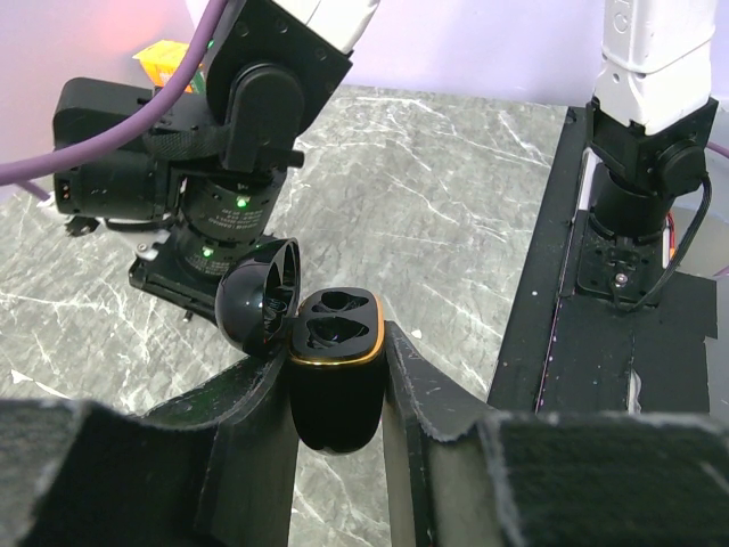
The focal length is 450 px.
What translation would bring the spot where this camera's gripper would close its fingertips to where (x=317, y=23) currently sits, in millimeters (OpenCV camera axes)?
(-15, -134, 55)

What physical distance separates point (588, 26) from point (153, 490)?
0.722 m

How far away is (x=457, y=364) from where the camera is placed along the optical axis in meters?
0.380

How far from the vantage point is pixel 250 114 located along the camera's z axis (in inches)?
8.31

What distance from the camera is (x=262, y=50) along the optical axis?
204 millimetres

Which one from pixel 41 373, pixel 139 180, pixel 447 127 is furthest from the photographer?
pixel 447 127

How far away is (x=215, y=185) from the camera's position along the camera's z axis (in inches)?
9.79

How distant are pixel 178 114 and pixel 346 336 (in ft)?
0.588

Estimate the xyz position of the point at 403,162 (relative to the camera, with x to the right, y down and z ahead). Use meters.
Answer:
(0.053, -0.147, 0.578)

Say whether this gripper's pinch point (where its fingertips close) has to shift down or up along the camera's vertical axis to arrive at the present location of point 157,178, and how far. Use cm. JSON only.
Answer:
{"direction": "up", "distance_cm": 7.0}

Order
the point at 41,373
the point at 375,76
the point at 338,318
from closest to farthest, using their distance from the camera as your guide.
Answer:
the point at 338,318 → the point at 41,373 → the point at 375,76

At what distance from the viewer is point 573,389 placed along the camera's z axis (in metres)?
0.352

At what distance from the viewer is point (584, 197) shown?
1.619ft

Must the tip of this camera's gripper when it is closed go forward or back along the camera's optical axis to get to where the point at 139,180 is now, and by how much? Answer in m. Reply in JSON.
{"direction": "forward", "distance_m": 0.085}

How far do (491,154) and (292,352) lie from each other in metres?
0.523

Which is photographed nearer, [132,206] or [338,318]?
[338,318]

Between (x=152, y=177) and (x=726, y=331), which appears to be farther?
(x=726, y=331)

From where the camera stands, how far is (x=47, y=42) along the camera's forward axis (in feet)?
2.088

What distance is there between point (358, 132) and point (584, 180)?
30.6cm

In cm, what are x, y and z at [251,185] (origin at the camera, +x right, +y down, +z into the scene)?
(-6.4, -5.2, 25.4)

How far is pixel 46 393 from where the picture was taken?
41.0 cm

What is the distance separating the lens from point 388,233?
494 millimetres

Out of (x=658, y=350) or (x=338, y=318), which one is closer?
(x=338, y=318)

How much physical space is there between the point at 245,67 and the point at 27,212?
569 mm

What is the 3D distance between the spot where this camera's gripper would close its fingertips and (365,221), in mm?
371

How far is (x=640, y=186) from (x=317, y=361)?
1.221 feet

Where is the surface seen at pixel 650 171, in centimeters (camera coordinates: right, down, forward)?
(23.1, -8.4, 35.5)
